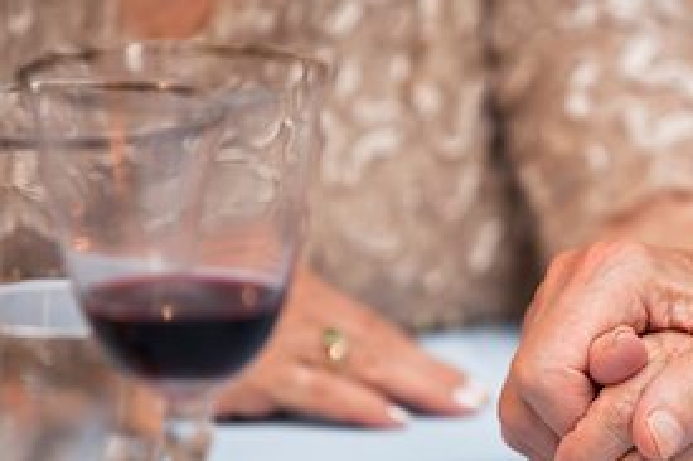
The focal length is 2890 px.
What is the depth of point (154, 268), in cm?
68.1
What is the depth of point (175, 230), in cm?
68.3
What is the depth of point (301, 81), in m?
0.728
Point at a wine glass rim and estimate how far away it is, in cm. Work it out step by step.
Location: (170, 49)
Edge pixels: (16, 71), (318, 59)
Apparent size = √((318 − 16)² + (71 − 59)²) = 302 px
True size ≈ 8.0 cm
Distance from the camera = focal length × true size / apparent size = 2890 × 8.0 / 302 = 76.6 cm
